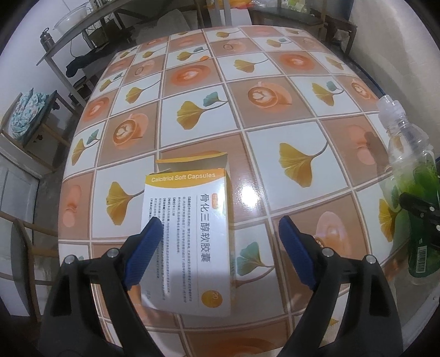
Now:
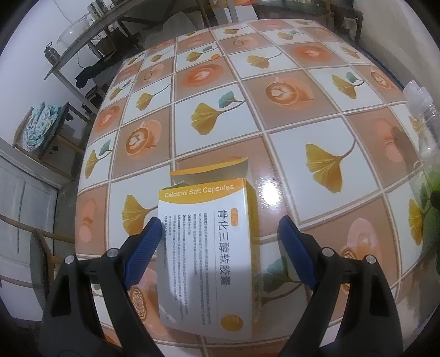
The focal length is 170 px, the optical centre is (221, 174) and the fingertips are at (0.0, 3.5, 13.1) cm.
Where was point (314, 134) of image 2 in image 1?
[289, 135]
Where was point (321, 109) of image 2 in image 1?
[298, 113]
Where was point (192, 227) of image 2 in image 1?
[176, 209]
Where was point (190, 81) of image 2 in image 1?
[178, 79]
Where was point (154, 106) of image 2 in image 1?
[142, 101]
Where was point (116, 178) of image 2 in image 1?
[102, 165]
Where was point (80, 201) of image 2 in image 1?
[65, 187]
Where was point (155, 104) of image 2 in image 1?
[144, 98]
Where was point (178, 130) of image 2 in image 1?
[164, 123]
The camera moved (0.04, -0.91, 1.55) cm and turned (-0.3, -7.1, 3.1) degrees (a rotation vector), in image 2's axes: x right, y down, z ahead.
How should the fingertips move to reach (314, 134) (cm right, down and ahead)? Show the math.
Same point in image 1: (289, 135)
Lens distortion: too large to triangulate
Depth by eye: about 14.7 cm
Right of the camera: about 9.3 cm
Down from the camera: about -4.0 cm
From the fingertips = (right, down, depth) - fingertips = (9.3, -4.0, 14.7) - (0.0, 3.5, 13.1) = (9.3, -7.5, 1.6) cm
Between the fingers? no
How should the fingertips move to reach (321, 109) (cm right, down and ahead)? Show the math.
Same point in image 1: (298, 113)
Lens distortion: too large to triangulate
Depth by eye: about 15.6 cm
Right of the camera: about 11.2 cm
Down from the camera: about -7.3 cm
From the fingertips = (right, down, depth) - fingertips = (11.2, -7.3, 15.6) - (0.0, 3.5, 13.1) = (11.2, -10.8, 2.5) cm
Between the fingers? no
